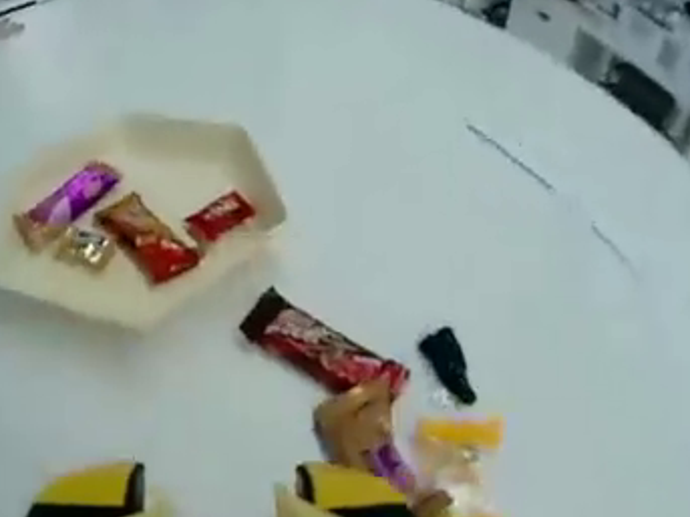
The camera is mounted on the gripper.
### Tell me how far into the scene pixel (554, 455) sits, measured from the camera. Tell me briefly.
Estimated at 22.4 centimetres.

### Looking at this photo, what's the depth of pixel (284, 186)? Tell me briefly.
Estimated at 33.2 centimetres.

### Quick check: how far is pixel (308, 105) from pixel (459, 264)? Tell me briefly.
That's roughly 23.6 centimetres.

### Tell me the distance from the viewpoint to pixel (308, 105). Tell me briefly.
Approximately 43.0 centimetres.

